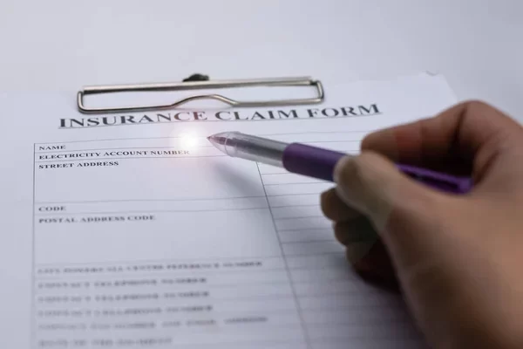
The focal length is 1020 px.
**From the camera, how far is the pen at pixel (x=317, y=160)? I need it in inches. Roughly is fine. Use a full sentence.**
In this image, the depth of the pen at pixel (x=317, y=160) is roughly 19 in.

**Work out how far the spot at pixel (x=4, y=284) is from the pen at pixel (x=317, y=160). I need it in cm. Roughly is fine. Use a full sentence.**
The vector from the spot at pixel (x=4, y=284) to the pen at pixel (x=317, y=160) has a length of 16 cm.

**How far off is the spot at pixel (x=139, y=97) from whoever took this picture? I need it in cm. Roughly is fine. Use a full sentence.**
The spot at pixel (x=139, y=97) is at a depth of 58 cm.

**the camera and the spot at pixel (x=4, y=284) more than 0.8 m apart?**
no

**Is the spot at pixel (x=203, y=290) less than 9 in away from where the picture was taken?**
no

